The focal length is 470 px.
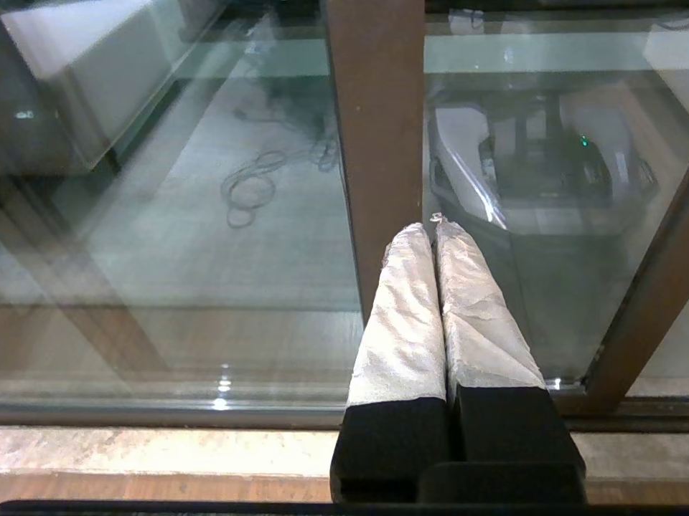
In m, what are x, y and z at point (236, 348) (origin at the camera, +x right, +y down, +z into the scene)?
(-0.207, 0.177, 0.926)

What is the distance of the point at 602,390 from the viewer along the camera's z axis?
37.15 inches

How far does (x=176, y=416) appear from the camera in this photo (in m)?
1.066

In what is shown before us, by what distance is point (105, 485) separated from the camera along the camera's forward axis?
1.006 m

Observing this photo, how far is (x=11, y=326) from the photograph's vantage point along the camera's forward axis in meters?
0.918

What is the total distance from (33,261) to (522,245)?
0.744m

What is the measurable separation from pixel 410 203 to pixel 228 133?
226 millimetres

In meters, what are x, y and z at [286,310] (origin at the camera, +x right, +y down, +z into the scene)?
(-0.099, 0.091, 0.814)

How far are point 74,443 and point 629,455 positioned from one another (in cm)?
124.5

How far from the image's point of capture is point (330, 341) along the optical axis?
2.897 feet

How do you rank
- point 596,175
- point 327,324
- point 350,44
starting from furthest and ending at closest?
point 327,324, point 596,175, point 350,44

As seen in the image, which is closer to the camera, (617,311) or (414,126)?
(414,126)

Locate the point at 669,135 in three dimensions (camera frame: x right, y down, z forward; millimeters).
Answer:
(372, -141, 500)

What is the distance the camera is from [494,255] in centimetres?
67.8

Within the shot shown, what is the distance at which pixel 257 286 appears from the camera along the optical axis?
76.8 centimetres

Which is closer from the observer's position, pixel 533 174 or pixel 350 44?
pixel 350 44

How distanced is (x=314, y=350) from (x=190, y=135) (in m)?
0.489

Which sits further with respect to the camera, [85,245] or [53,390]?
[53,390]

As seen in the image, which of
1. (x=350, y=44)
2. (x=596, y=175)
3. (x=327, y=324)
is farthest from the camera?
(x=327, y=324)

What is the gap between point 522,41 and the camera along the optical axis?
17.36 inches

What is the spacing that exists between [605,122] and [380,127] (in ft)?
0.853

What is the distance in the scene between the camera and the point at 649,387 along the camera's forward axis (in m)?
0.962

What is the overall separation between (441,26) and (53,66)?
15.64 inches
